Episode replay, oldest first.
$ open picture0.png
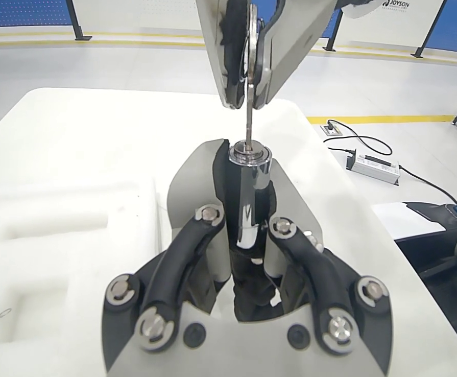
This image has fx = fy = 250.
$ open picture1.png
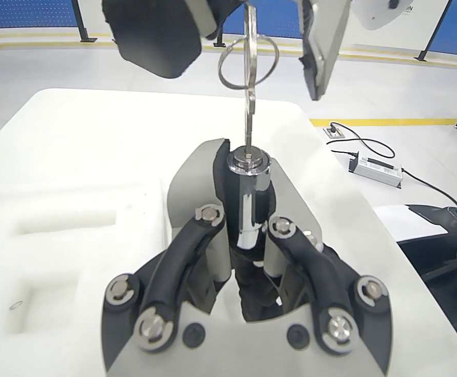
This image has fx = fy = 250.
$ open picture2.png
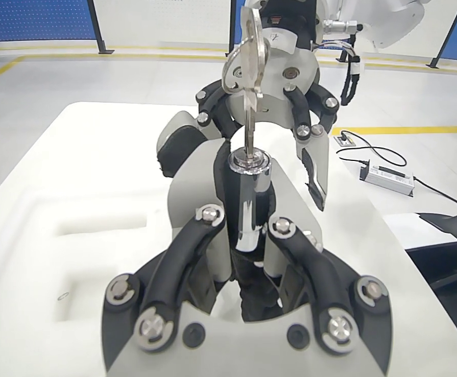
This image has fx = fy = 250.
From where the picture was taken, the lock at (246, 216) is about 107 mm away.
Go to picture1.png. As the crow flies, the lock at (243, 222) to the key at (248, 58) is 68 mm.
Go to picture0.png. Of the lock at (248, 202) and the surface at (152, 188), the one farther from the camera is the surface at (152, 188).
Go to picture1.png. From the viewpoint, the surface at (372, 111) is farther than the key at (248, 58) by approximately 1813 mm.
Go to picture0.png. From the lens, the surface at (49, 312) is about 221 mm away.
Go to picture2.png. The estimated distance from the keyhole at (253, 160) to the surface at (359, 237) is 332 mm.
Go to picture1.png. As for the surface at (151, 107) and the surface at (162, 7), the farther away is the surface at (151, 107).
